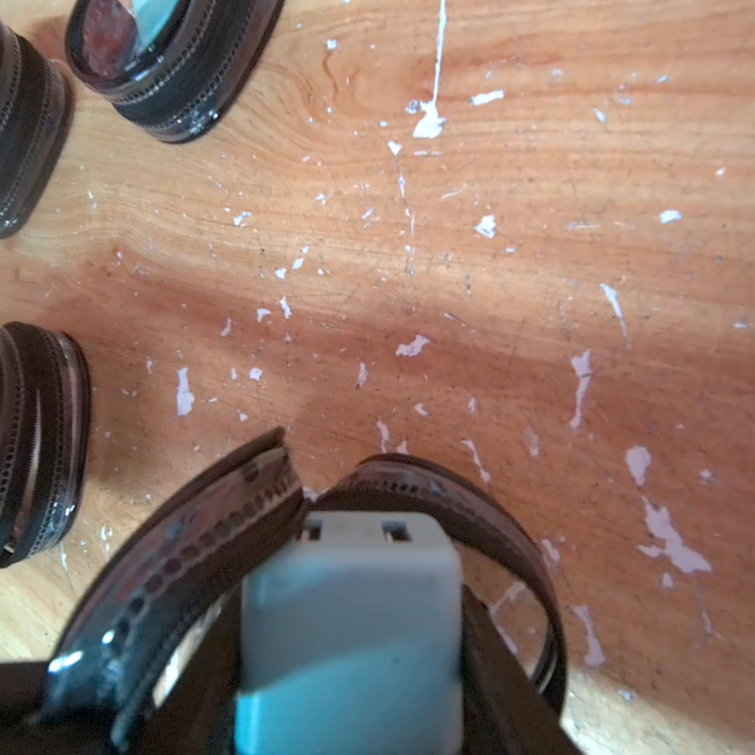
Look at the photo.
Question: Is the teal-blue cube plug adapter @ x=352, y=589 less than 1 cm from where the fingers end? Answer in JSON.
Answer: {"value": false}

